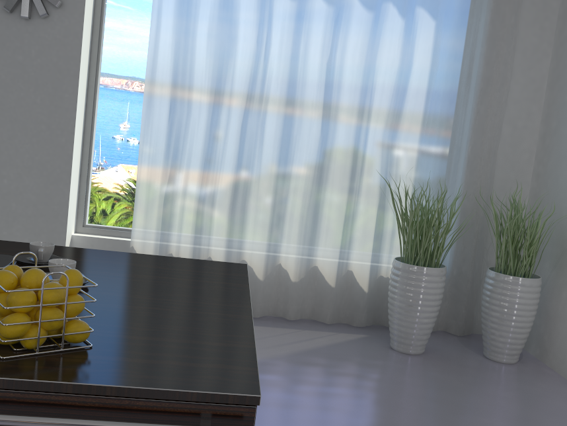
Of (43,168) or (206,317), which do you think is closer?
(206,317)

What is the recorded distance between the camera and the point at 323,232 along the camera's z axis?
464cm

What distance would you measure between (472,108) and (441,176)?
1.96ft

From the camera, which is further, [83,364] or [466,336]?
[466,336]

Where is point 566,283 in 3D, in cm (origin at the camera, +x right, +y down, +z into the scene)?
(203, 50, 413)

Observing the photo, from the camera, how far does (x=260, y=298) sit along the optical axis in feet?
15.0

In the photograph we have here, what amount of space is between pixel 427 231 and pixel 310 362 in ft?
3.99

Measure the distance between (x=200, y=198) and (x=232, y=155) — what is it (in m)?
0.41

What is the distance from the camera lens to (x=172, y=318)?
1576 mm

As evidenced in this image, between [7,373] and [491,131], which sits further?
[491,131]

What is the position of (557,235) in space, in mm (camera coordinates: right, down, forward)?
(2045, 170, 4309)

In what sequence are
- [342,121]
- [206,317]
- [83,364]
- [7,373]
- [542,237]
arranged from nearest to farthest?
[7,373] → [83,364] → [206,317] → [542,237] → [342,121]

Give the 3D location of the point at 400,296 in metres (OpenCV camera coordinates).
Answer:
(0.83, 0.59, 4.10)

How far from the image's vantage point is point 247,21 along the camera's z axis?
14.4 ft

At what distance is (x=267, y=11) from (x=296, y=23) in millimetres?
231

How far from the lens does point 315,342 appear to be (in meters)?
4.19

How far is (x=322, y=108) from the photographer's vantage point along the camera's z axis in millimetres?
4458

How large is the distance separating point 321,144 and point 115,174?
162 cm

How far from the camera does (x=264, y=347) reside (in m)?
3.97

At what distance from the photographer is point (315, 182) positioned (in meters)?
4.53

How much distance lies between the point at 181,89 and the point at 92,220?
1.25m

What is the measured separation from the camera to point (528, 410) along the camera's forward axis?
339 cm

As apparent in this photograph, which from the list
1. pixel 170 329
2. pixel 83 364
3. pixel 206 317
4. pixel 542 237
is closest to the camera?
pixel 83 364
